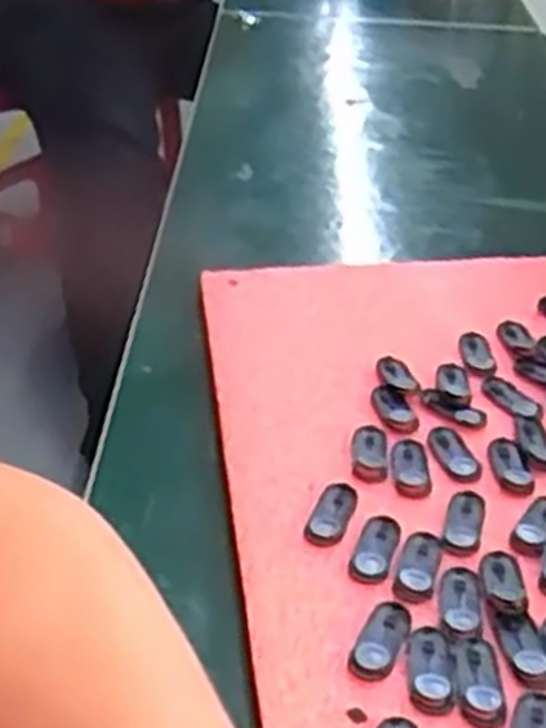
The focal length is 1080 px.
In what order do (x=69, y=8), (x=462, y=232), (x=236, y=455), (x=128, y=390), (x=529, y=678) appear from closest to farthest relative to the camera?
(x=529, y=678) → (x=236, y=455) → (x=128, y=390) → (x=462, y=232) → (x=69, y=8)

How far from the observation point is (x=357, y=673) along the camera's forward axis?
1.124ft

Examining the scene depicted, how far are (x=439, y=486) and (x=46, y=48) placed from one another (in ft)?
4.654

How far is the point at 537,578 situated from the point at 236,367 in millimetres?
168

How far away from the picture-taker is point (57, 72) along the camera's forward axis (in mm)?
1659

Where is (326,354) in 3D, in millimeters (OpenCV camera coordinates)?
(25, -5, 491)

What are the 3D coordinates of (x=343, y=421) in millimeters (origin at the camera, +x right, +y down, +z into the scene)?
(29, 24, 449)

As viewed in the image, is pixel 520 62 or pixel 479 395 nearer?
pixel 479 395

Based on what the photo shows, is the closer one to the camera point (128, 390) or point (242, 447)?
point (242, 447)

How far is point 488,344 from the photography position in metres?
0.496

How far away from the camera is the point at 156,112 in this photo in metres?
1.651

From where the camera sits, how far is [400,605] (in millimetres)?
364

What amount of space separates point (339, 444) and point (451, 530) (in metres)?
0.062

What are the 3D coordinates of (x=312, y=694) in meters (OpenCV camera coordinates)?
(0.012, 0.099, 0.337)

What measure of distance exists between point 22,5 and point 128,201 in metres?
0.344

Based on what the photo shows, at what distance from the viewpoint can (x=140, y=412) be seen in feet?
1.569

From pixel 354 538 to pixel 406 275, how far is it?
0.200 metres

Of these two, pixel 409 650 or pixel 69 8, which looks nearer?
pixel 409 650

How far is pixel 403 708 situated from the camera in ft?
1.096

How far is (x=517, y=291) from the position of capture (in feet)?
1.763

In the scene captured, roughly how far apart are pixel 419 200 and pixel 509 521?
302mm

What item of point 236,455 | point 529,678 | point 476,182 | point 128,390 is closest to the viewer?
point 529,678

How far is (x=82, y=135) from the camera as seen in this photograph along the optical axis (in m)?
1.683
